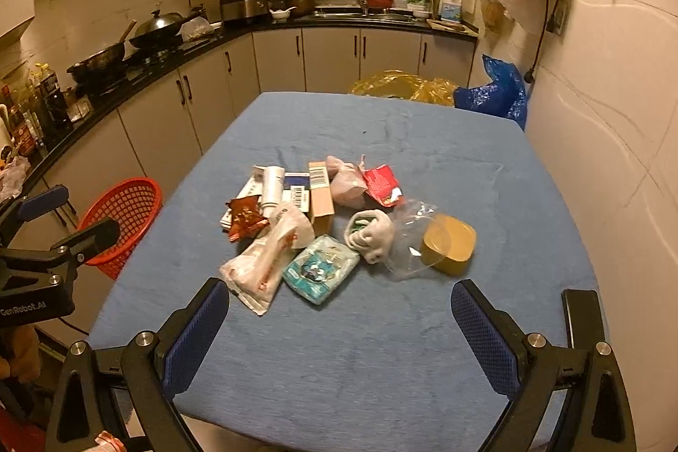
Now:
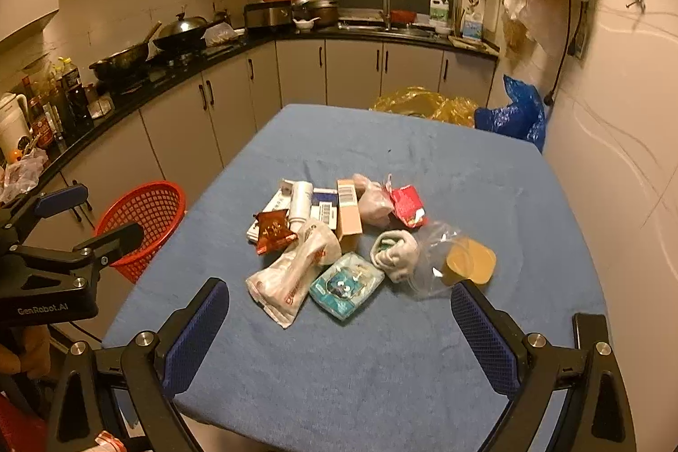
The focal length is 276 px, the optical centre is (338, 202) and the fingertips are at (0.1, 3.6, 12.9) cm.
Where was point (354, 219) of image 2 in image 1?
[326, 200]
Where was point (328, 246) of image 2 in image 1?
[299, 229]
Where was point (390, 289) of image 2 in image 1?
[366, 270]
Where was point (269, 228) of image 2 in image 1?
[240, 215]
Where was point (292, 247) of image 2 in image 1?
[264, 232]
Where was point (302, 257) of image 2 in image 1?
[274, 241]
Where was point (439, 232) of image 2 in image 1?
[415, 210]
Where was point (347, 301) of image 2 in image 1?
[321, 284]
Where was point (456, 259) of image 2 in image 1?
[433, 237]
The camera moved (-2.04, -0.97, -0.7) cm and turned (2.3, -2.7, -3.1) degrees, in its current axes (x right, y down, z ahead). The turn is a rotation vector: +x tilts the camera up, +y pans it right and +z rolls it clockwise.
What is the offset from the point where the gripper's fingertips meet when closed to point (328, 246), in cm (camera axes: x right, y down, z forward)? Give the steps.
In image 1: (299, 229)
Lens distortion: small
Without the rotation = (299, 229) rotated by (-2.3, 2.7, 3.1) degrees = (310, 238)
Disparity in x = 310 - 328 = -18 px
Pixels from centre = 310 - 338 = -28 px
Depth = (focal length * move right - pixels from centre * move ahead) / disparity = (276 * (-2.04) - (-28) * (-0.7)) / (-18) = (-563.04 - 19.6) / (-18) = -582.64 / (-18) = 32.4 cm
Right of the camera = (x - centre x) * depth / focal length = (328 - 338) * 32.4 / 276 = -1.2 cm
Down from the camera = (y - centre y) * depth / focal length = (246 - 202) * 32.4 / 276 = 5.2 cm
Offset = (right, down, depth) - fingertips = (-1.2, 5.2, 32.4) - (0.1, 3.6, 12.9) = (-1.3, 1.6, 19.5) cm
Is that point where the fingertips would close? no
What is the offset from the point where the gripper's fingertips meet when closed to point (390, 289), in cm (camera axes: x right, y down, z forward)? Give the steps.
In image 1: (366, 270)
Lens distortion: too large to triangulate
Depth by eye ≈ 32.1 cm
Right of the camera ≈ 6.3 cm
Down from the camera ≈ 10.6 cm
Offset = (right, down, depth) - fingertips = (6.3, 10.6, 32.1) - (0.1, 3.6, 12.9) = (6.2, 7.0, 19.2) cm
Is that point where the fingertips would close? no
